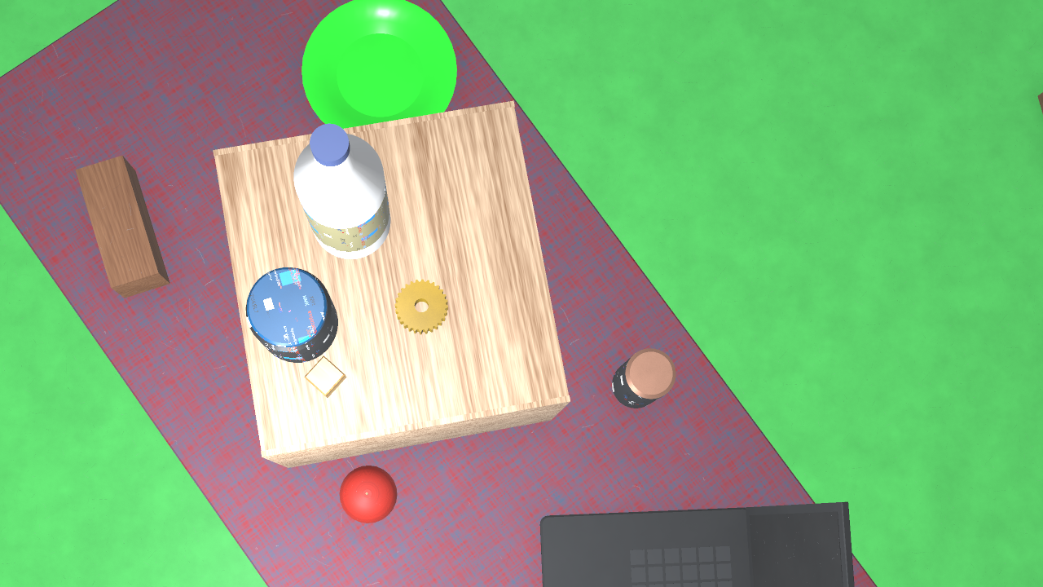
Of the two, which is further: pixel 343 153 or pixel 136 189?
pixel 136 189

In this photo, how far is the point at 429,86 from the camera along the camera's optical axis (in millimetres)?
1758

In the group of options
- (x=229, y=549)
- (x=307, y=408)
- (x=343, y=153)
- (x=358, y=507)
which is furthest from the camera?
(x=229, y=549)

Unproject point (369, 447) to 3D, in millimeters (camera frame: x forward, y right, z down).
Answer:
(1590, -158, 159)

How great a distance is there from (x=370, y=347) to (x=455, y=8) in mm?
1191

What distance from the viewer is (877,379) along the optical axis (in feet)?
8.11

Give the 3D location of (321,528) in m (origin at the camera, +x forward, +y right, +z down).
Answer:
(1.683, -0.220, 0.258)

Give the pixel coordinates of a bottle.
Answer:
(343, 192)

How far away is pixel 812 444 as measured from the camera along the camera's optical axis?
2.45 meters

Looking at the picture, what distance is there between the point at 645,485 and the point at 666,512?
0.125ft

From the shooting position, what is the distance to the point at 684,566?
5.529 ft

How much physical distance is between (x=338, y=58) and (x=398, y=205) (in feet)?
1.14

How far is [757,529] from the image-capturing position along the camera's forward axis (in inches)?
65.79

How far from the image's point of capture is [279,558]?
167.6 centimetres

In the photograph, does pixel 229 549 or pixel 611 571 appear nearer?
pixel 611 571

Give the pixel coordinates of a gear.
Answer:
[415, 297]

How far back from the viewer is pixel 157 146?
1738 mm

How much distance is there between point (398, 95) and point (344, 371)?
1.406 feet

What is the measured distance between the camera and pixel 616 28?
2538 millimetres
